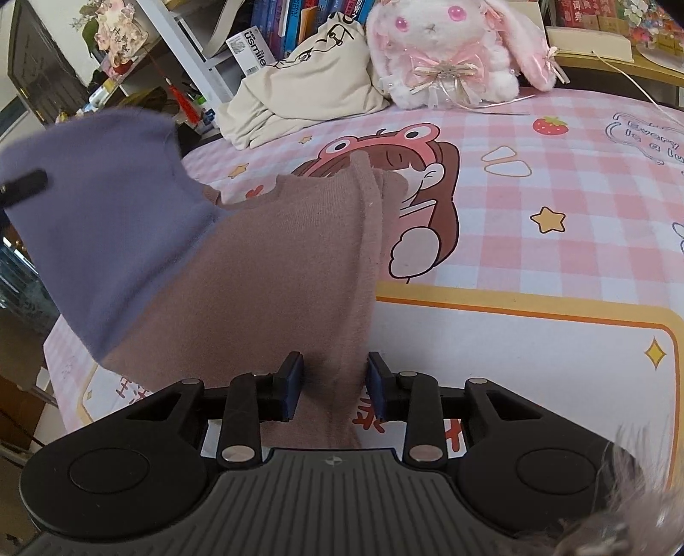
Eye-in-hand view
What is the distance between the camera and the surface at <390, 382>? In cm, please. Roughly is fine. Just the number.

10

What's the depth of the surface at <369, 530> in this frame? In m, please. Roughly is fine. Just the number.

0.04

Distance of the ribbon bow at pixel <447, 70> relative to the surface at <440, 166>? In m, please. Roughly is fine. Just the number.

0.13

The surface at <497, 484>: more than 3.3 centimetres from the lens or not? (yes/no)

yes

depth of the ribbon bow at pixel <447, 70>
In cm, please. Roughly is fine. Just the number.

27

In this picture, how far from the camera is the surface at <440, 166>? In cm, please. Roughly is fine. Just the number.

25

